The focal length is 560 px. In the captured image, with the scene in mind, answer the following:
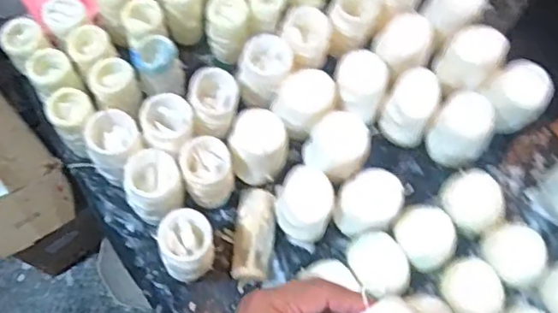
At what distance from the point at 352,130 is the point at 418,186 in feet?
0.498

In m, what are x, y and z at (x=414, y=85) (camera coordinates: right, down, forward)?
(0.170, -0.090, 0.703)

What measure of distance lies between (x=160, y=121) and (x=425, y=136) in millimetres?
340

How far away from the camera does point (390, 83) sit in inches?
28.30

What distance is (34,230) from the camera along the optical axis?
0.989 metres

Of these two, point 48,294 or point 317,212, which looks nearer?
point 317,212

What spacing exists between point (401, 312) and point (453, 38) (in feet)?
1.513

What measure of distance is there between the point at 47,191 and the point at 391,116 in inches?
24.74

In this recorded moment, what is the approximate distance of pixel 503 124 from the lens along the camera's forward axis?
2.484 ft

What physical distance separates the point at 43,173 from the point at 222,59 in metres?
0.428

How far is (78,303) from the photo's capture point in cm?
132.3

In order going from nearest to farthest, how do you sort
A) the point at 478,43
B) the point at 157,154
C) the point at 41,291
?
1. the point at 157,154
2. the point at 478,43
3. the point at 41,291

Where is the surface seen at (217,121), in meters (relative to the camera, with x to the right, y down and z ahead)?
(-0.076, -0.044, 0.698)

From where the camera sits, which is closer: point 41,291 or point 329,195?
point 329,195

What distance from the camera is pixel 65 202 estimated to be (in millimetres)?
1016

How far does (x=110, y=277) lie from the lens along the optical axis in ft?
4.238

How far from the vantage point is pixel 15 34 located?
0.702m

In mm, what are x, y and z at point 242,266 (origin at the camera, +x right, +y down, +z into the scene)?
(-44, 134, 684)

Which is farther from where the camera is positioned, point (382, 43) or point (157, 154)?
point (382, 43)

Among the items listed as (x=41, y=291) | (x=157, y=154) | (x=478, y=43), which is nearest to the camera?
(x=157, y=154)

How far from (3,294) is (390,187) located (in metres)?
1.058

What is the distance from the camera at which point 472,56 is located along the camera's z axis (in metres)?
0.728

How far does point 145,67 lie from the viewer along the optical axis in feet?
2.242
